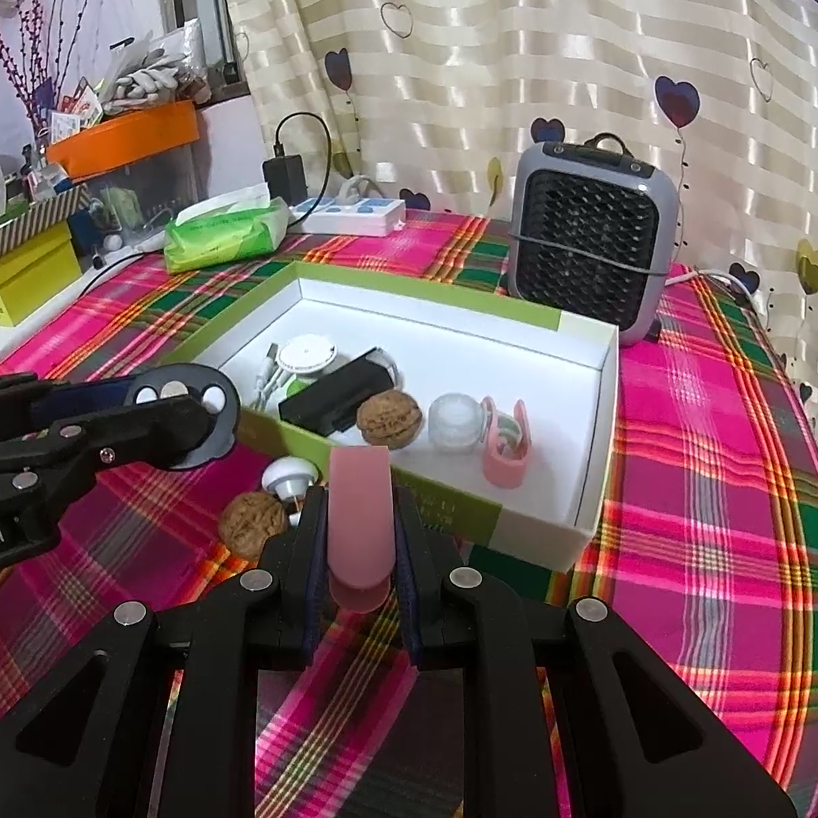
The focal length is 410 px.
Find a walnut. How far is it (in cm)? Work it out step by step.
Location: (390, 418)
Edge pixels: (362, 436), (418, 405)
Apparent span = sqrt((418 - 362)^2 + (436 - 405)^2) = 64 px
True span ≈ 3.1 cm
Distance = focal length * true span / apparent span = 410 * 3.1 / 64 = 19.9 cm
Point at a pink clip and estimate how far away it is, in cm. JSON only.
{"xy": [358, 507], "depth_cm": 10.7}
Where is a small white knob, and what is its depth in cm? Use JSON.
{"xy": [290, 475], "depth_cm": 17.7}
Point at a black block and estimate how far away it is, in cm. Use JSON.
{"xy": [337, 396], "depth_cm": 20.6}
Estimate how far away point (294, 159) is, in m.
0.461
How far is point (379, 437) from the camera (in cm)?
19.7
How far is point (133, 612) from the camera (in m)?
0.064
